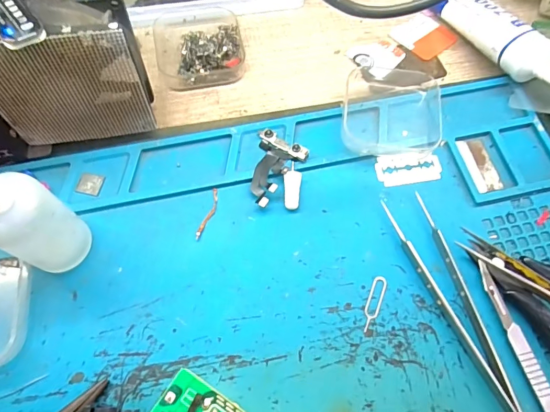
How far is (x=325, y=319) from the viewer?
224 mm

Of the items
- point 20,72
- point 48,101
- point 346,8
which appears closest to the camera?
point 346,8

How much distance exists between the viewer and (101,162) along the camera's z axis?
10.01 inches

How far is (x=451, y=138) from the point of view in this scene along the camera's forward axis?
0.269m

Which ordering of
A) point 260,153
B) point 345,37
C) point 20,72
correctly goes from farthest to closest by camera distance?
point 345,37, point 260,153, point 20,72

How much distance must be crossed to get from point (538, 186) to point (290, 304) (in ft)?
0.578

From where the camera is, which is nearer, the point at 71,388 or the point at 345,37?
the point at 71,388

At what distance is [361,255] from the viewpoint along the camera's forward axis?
0.239m

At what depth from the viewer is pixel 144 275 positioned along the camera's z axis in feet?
0.753

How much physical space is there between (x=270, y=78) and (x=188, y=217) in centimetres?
12.4

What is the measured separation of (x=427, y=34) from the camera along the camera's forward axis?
31.5 cm

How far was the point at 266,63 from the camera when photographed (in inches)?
11.85

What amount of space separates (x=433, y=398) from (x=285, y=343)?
8.2cm

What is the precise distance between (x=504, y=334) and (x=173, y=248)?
192mm

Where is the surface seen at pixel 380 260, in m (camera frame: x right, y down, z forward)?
(0.063, 0.032, 0.238)

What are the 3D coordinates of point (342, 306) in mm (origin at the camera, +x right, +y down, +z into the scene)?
(38, 57, 227)

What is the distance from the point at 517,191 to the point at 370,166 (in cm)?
9.4

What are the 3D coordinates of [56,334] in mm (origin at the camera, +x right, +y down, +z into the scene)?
(-117, 69, 215)

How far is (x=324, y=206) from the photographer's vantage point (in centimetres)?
25.0

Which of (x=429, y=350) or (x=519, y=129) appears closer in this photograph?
(x=429, y=350)

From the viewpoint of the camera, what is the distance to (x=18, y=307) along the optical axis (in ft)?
0.721

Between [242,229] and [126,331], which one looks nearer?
[126,331]
